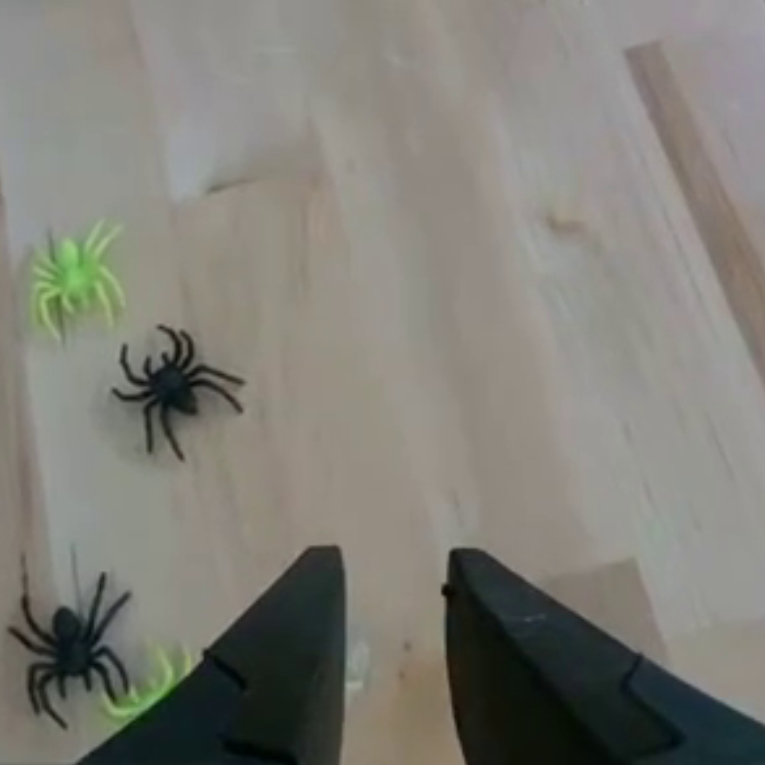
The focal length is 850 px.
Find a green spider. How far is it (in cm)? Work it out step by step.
Location: (71, 283)
Edge pixels: (33, 282), (117, 279)
Apparent size = √((117 - 33)² + (282 - 279)²) = 84 px
True size ≈ 2.3 cm
Distance from the camera = focal length × true size / apparent size = 850 × 2.3 / 84 = 23.3 cm
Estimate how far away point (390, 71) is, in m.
0.237
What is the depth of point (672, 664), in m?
0.187
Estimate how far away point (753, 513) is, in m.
0.195
